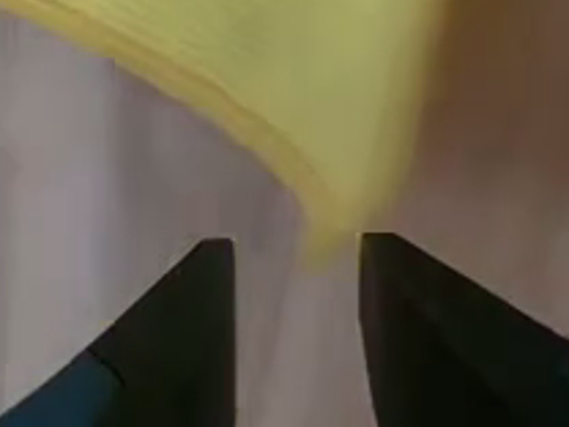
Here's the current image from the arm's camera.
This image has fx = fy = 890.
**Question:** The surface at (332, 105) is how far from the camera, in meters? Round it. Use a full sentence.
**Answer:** The camera sees the surface at (332, 105) at a depth of 0.11 m.

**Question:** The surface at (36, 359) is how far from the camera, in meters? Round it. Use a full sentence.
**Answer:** The camera sees the surface at (36, 359) at a depth of 0.16 m.

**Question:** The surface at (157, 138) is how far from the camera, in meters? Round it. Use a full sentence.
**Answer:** The camera sees the surface at (157, 138) at a depth of 0.13 m.

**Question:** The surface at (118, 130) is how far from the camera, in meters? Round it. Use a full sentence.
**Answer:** The camera sees the surface at (118, 130) at a depth of 0.13 m.

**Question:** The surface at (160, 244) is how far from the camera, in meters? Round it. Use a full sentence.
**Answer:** The camera sees the surface at (160, 244) at a depth of 0.14 m.

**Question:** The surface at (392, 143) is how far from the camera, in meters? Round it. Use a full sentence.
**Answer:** The camera sees the surface at (392, 143) at a depth of 0.11 m.

